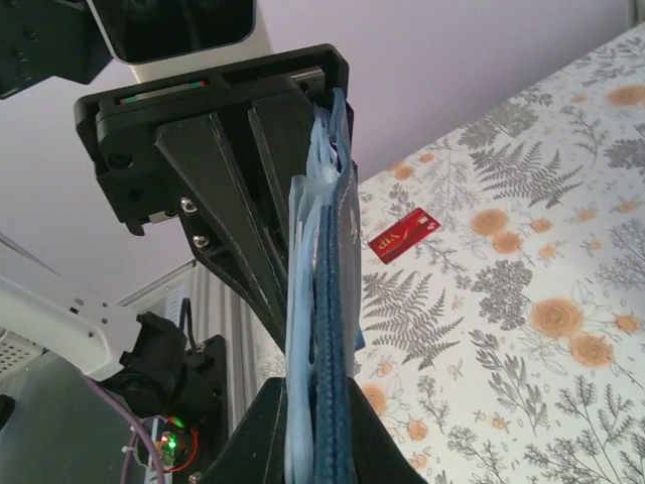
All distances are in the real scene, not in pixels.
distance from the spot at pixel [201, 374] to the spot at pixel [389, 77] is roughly 19.4 inches
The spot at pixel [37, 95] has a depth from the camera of 22.2 inches.
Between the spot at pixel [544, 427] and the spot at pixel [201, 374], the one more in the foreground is the spot at pixel [544, 427].
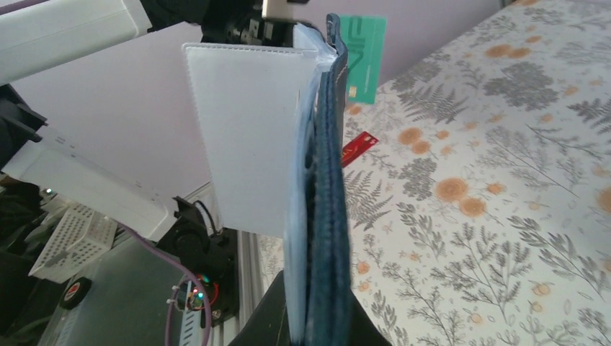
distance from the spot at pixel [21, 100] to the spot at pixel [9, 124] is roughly 2.6 inches
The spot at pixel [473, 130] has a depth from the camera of 18.7 inches.
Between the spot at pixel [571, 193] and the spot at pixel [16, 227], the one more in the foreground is the spot at pixel [571, 193].
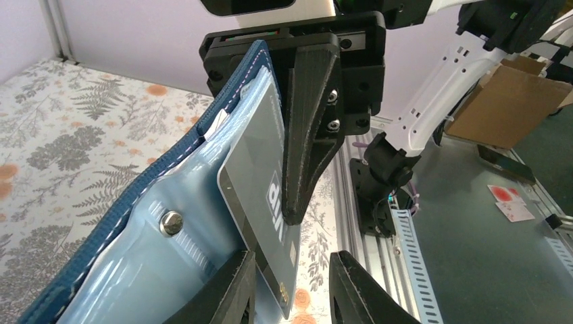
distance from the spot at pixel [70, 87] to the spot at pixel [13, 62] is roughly 4.5 inches
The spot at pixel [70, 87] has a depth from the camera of 24.9 inches.
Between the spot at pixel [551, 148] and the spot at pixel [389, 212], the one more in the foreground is the spot at pixel [389, 212].
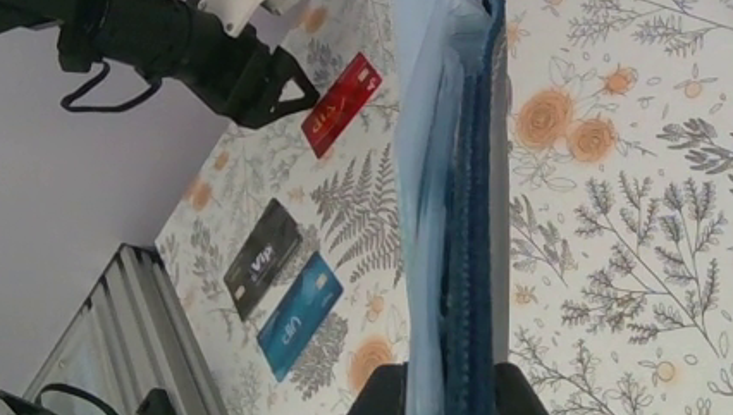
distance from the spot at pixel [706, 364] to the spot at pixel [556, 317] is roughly 3.4 inches
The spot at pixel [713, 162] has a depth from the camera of 14.1 inches.
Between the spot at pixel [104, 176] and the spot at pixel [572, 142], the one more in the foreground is the spot at pixel [572, 142].
